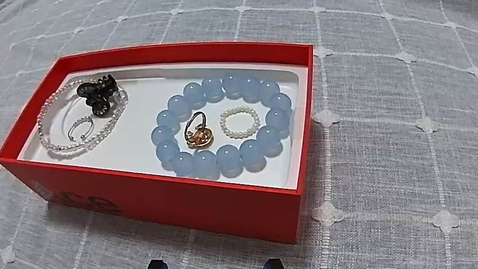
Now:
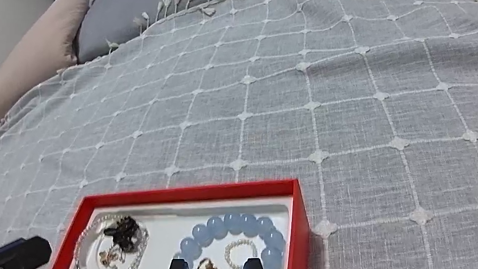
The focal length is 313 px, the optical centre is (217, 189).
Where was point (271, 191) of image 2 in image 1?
[279, 57]
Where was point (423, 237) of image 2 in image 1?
[430, 145]
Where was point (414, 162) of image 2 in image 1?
[420, 76]
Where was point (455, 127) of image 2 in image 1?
[461, 60]
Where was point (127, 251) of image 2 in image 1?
[100, 115]
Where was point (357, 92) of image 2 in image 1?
[363, 8]
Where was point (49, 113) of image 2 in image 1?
[26, 8]
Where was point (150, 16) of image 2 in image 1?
out of view
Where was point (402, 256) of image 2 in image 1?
[408, 158]
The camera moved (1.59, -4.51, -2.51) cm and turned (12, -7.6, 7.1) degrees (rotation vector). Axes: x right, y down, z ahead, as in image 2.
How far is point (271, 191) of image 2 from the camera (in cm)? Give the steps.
In image 1: (279, 57)
Lens distortion: too large to triangulate
Depth ≈ 19.0 cm
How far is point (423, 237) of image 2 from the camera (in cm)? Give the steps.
In image 1: (430, 145)
Lens distortion: too large to triangulate
Depth ≈ 17.4 cm
